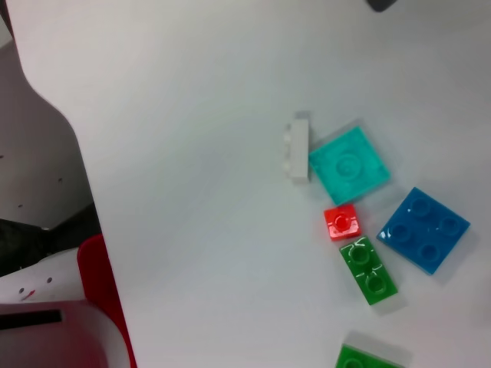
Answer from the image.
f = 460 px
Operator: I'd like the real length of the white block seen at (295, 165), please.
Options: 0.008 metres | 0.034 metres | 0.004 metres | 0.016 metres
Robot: 0.034 metres
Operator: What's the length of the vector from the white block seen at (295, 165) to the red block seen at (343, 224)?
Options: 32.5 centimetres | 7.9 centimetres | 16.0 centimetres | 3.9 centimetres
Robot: 3.9 centimetres
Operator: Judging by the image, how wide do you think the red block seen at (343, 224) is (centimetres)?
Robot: 1.5 centimetres
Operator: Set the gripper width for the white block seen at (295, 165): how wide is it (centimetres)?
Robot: 1.1 centimetres
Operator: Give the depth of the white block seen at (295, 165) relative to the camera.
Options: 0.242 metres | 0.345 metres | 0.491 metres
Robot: 0.242 metres
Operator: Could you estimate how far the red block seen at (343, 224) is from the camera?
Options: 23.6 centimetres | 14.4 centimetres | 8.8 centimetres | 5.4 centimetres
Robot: 23.6 centimetres
